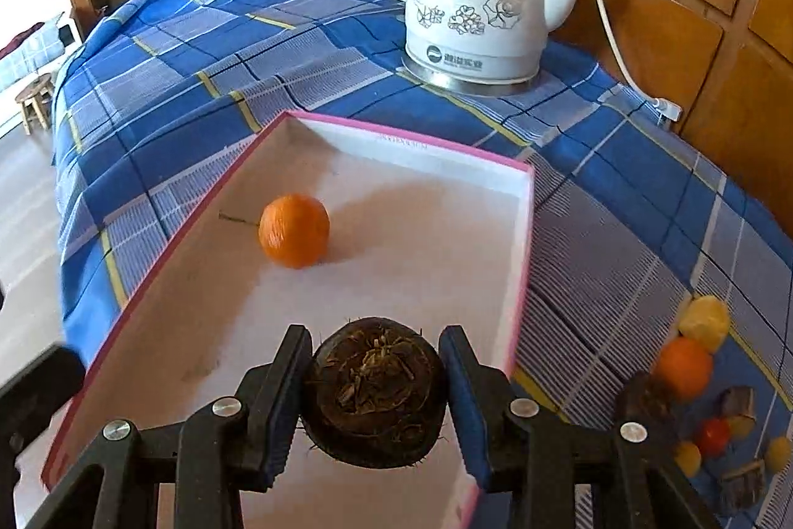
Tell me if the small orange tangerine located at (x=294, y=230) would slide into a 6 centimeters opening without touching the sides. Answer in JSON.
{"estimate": true}
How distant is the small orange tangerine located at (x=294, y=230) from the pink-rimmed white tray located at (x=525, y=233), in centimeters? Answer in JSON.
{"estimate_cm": 12.5}
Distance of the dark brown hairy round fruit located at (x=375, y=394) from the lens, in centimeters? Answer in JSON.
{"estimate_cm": 9.8}
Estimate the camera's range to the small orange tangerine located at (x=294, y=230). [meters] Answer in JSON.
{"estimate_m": 0.195}
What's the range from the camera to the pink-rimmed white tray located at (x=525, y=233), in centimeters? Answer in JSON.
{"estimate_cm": 19.9}
